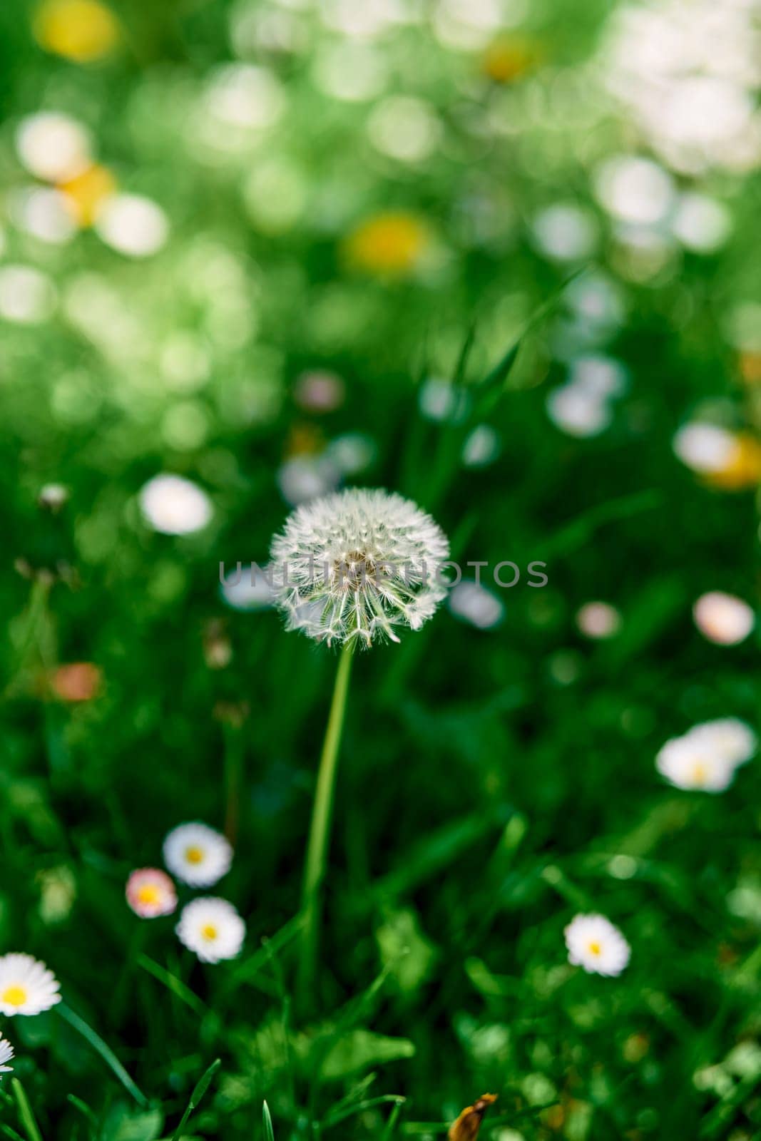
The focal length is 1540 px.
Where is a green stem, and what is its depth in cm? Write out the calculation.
Location: (323, 826)
Edges: (302, 1001), (344, 645)
Apparent span = √((344 - 302)² + (1001 - 645)²) = 358 px
True span ≈ 9.6 cm
Depth = focal length × true span / apparent span = 1540 × 9.6 / 358 = 41.3 cm
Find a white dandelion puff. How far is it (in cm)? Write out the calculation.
Location: (359, 566)
Edges: (274, 580), (447, 553)
Apparent span = √((447 - 274)² + (580 - 553)²) = 175 px
True span ≈ 4.3 cm
Depth = focal length × true span / apparent span = 1540 × 4.3 / 175 = 37.8 cm
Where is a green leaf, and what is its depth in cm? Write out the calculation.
Location: (363, 1053)
Edges: (322, 1064), (411, 1042)
Apparent span = √((411 - 322)² + (1064 - 1042)²) = 92 px
True span ≈ 2.4 cm
Depth = focal length × true span / apparent span = 1540 × 2.4 / 92 = 40.2 cm
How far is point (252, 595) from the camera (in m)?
0.51
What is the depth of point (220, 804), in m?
0.47
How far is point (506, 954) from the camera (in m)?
0.45
